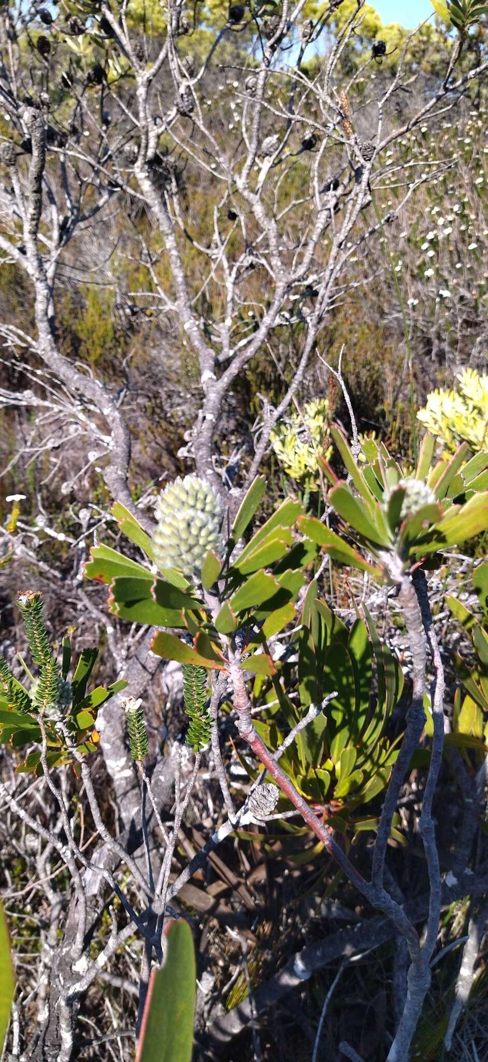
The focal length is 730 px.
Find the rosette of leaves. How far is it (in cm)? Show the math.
Position in the image: (343, 723)
Edge pixels: (313, 581), (341, 832)
Span in pixels = sqrt((341 - 313)**2 + (832 - 581)**2) = 253 px
True span ~ 19.1 cm
Distance from the camera = focal length * true span / span in pixels = 730 * 19.1 / 253 = 55.1 cm
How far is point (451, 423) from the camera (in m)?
0.66
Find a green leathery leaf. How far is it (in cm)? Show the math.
Position in the image: (342, 701)
Edge pixels: (338, 643), (338, 763)
Span in pixels = 763 - 643 = 120 px
True span ~ 8.9 cm
Distance from the camera = focal length * true span / span in pixels = 730 * 8.9 / 120 = 54.1 cm
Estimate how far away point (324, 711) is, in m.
0.55
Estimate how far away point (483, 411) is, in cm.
64.2
